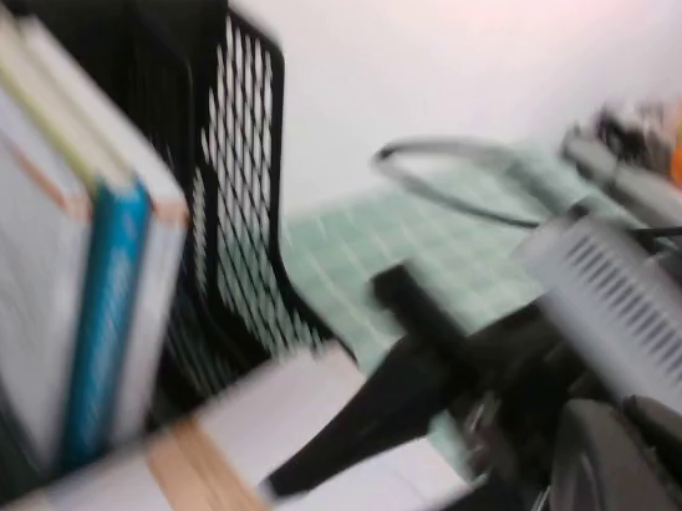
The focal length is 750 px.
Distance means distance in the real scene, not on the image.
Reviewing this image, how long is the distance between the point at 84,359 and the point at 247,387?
13.2 centimetres

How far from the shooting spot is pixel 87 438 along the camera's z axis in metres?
0.469

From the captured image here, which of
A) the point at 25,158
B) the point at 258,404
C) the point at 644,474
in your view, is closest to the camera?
the point at 644,474

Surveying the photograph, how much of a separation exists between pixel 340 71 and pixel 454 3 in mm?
155

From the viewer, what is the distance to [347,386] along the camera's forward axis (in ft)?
1.849

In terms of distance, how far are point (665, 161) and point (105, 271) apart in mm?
1132

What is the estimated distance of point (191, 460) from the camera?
0.481 m

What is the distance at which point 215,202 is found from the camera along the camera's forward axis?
2.093 feet

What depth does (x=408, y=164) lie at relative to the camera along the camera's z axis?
3.215 feet

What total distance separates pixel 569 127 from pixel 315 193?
1.757ft

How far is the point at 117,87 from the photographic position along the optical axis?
0.571 meters

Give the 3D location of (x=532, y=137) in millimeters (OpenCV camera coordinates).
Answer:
(292, -181, 1169)

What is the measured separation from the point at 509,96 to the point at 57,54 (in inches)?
28.17

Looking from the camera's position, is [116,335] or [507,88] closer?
[116,335]

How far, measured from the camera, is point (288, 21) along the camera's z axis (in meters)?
0.685

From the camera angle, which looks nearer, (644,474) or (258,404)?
(644,474)

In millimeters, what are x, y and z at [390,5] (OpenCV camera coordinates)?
(49, -248, 757)

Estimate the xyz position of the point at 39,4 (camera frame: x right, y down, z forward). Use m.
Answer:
(-0.198, -0.165, 0.499)

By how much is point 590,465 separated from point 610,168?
124.1cm

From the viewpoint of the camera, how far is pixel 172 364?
65.7cm

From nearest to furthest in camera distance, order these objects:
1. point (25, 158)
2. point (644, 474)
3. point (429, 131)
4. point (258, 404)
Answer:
point (644, 474)
point (25, 158)
point (258, 404)
point (429, 131)

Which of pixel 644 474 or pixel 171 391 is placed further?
pixel 171 391

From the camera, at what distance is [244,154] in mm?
615
